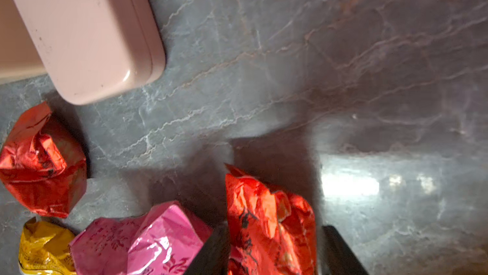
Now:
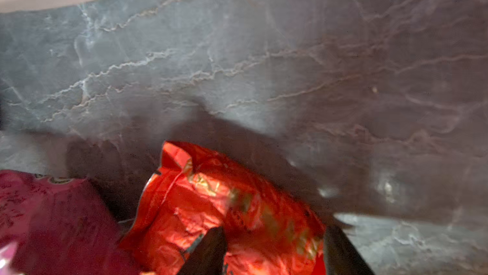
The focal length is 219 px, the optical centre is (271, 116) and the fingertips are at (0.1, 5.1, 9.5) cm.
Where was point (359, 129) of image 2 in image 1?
[349, 147]
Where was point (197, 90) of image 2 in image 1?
[225, 133]
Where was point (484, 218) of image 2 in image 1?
[465, 206]
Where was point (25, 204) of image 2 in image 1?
[125, 232]
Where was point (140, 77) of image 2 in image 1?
[185, 129]
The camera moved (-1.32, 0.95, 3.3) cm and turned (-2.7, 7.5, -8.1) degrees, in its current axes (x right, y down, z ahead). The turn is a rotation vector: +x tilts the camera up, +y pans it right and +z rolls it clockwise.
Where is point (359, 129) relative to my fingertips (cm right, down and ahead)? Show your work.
Same point in image 1: (349, 147)
Lens distortion: small
Corrected for the turn = (349, 147) rotated by (2.7, -7.5, 8.1) degrees = (314, 144)
Shift in x = 314 - 359 = -45 px
Pixels from centre = 314 - 271 = 43 px
Depth = (focal length · move right - pixels from centre · move ahead) / shift = (219 · (-1.32) - 43 · 3.3) / (-45) = (-289.08 - 141.9) / (-45) = -430.98 / (-45) = 9.6 cm
Right of the camera = (x - centre x) · depth / focal length = (359 - 271) · 9.6 / 219 = 3.9 cm
Down from the camera = (y - centre y) · depth / focal length = (129 - 116) · 9.6 / 219 = 0.6 cm
From the fingertips = (right, down, depth) - fingertips = (3.9, 0.6, 9.6) - (0.1, 5.1, 9.5) = (3.8, -4.5, 0.1) cm
Between the fingers? no
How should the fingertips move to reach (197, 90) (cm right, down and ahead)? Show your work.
Same point in image 1: (225, 133)
Lens distortion: small, but non-square pixels can throw off triangulation
Depth ≈ 10.7 cm
Right of the camera = (x - centre x) · depth / focal length = (197 - 271) · 10.7 / 219 = -3.6 cm
Down from the camera = (y - centre y) · depth / focal length = (90 - 116) · 10.7 / 219 = -1.3 cm
From the fingertips = (right, down, depth) - fingertips = (-3.6, -1.3, 10.7) - (0.1, 5.1, 9.5) = (-3.7, -6.4, 1.2) cm
Between the fingers? no
